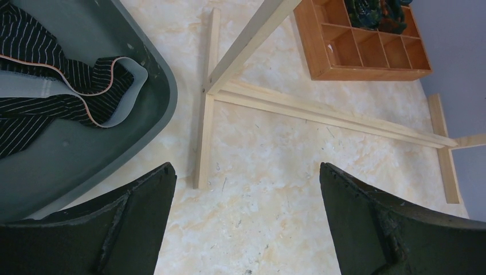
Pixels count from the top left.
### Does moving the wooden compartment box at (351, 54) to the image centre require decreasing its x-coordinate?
Yes

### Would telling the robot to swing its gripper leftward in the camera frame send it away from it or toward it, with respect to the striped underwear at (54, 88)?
Toward it

